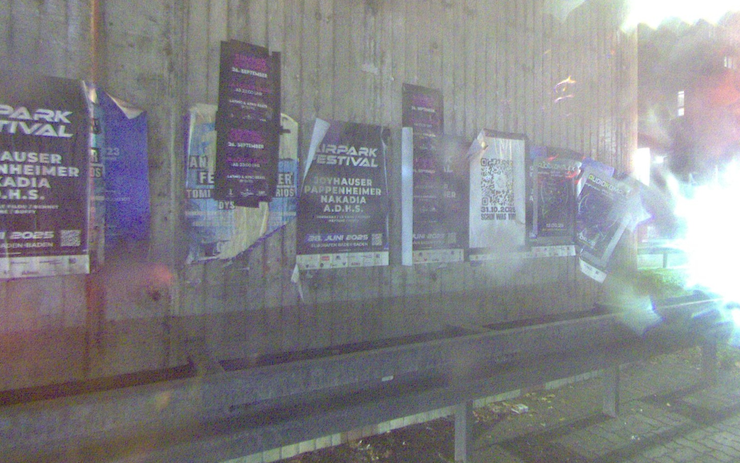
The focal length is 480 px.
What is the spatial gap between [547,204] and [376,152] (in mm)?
1598

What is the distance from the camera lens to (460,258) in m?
3.31

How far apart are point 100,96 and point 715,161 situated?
42596mm

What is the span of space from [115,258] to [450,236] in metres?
1.97

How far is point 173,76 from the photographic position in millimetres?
2396

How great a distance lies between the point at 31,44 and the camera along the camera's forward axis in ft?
6.94

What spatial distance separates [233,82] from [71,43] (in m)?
0.70

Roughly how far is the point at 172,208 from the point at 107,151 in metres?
0.38

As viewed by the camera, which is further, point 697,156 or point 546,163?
point 697,156

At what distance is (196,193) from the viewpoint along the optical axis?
8.07 feet

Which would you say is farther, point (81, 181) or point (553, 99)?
point (553, 99)

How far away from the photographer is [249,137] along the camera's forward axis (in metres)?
2.59

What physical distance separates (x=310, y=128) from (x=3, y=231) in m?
1.45

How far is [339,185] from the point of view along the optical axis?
2.87 m

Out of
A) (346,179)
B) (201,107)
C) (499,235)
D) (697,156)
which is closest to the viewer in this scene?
(201,107)

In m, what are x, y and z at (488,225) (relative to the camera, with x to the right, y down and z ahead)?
(0.87, -0.04, 3.43)

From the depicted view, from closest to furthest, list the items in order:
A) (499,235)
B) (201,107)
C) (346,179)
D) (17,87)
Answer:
(17,87) < (201,107) < (346,179) < (499,235)

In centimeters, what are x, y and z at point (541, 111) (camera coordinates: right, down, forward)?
(134, -90, 363)

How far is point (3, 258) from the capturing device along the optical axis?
82.8 inches

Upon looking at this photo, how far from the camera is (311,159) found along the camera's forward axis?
278 centimetres

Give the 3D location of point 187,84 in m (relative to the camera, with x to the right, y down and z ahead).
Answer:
(-0.90, -0.71, 2.42)

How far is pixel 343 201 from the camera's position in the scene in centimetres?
284

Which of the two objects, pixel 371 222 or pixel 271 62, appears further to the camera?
pixel 371 222
